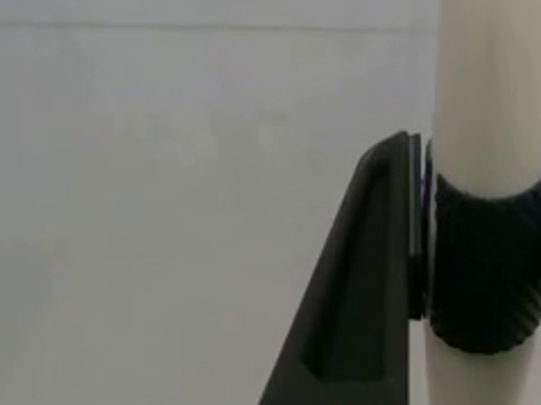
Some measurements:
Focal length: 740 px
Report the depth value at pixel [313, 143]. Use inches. 24.4 in
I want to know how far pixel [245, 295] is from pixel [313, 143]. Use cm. 14.9 cm
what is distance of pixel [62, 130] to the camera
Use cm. 61.9 cm
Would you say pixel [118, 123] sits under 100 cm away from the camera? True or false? True
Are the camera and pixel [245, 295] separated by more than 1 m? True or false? False
